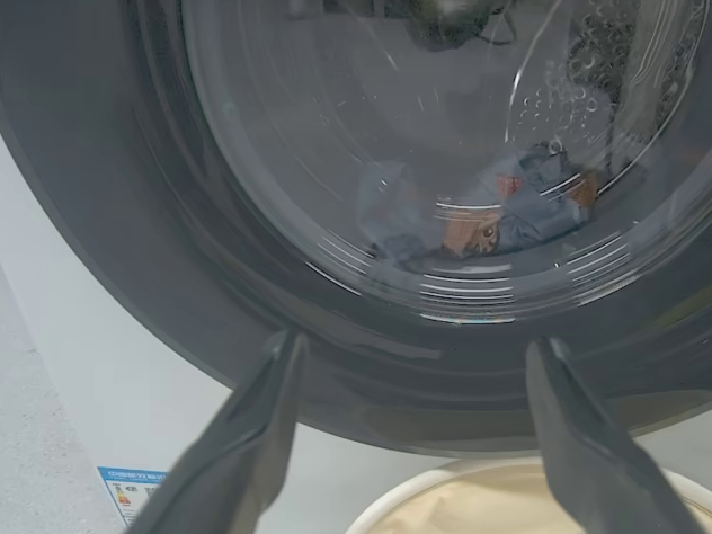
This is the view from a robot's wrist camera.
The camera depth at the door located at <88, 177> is 297 millimetres.
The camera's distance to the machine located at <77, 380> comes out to 432 millimetres.
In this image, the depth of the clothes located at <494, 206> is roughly 392 millimetres.
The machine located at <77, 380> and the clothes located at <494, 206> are 333 millimetres apart.
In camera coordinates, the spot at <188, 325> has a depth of 339 millimetres.
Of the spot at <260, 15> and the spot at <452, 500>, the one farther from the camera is the spot at <452, 500>.
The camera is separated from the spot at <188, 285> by 327 millimetres.
